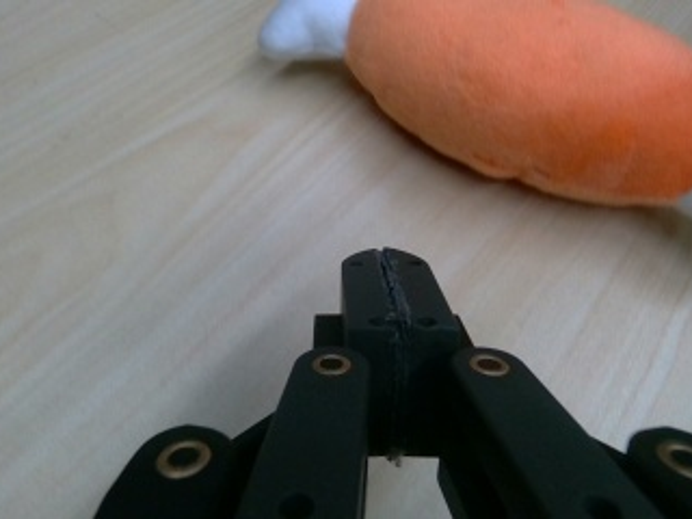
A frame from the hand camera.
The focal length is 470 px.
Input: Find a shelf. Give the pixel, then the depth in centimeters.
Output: I don't see any shelf in this image.
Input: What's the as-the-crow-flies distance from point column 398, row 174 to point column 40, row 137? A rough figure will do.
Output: 13 centimeters.
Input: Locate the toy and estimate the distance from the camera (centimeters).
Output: column 541, row 102, 14 centimeters
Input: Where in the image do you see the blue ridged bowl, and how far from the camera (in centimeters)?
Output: I don't see the blue ridged bowl anywhere in the frame.
